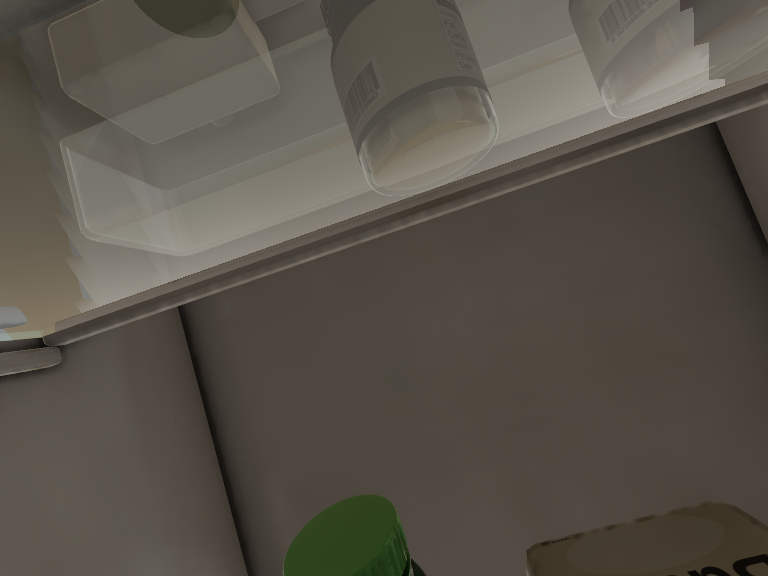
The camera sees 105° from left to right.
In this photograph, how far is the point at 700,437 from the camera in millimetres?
249

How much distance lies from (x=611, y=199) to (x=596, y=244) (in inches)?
1.66

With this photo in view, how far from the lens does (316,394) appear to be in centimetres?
28.8

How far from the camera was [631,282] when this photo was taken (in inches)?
10.25

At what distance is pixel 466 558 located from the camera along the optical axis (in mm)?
266

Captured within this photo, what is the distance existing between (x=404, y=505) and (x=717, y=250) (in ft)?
1.156

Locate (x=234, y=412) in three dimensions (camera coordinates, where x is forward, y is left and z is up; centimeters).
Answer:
(29.6, 14.9, -12.4)

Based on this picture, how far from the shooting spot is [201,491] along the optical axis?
0.260 meters

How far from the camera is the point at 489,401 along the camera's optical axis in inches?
10.61

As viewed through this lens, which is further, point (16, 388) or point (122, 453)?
point (122, 453)

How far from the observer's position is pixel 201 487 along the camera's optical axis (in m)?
0.262

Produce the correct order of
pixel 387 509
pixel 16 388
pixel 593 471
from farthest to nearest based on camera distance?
pixel 593 471, pixel 16 388, pixel 387 509

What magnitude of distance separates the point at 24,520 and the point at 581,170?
1.462 ft

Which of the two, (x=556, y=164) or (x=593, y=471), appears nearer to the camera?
(x=556, y=164)

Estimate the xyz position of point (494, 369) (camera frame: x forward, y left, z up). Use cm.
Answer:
(27.0, -10.0, -7.4)

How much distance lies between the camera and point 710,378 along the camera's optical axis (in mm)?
250

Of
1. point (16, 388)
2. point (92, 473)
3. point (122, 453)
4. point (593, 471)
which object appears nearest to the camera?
point (16, 388)

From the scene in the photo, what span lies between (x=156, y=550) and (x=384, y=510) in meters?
0.198

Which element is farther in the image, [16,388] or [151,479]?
[151,479]

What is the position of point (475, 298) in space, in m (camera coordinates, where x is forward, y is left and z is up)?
(0.275, -0.084, -0.010)

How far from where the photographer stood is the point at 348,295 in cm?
28.8

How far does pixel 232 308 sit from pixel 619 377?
364 millimetres

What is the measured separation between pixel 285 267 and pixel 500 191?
127 mm
